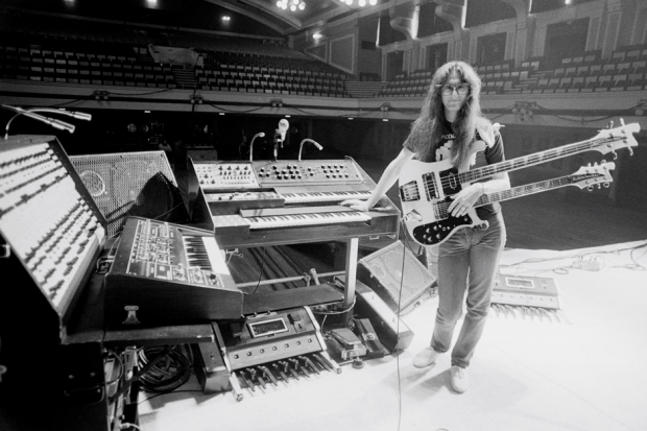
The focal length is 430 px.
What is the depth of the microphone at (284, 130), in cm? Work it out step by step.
Opposite edges: (283, 118), (283, 141)
Physical size parallel to the image plane: about 14.3 cm
Size in pixels = 141 - 118 = 23 px
Depth = focal length * physical size / size in pixels = 430 * 14.3 / 23 = 267.3 cm
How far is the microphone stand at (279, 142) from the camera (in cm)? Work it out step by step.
Opposite edges: (277, 128), (276, 160)
Physical size parallel to the image plane: about 21.6 cm
Size in pixels = sqrt((277 - 276)^2 + (160 - 128)^2) = 32 px
Depth = focal length * physical size / size in pixels = 430 * 21.6 / 32 = 290.2 cm
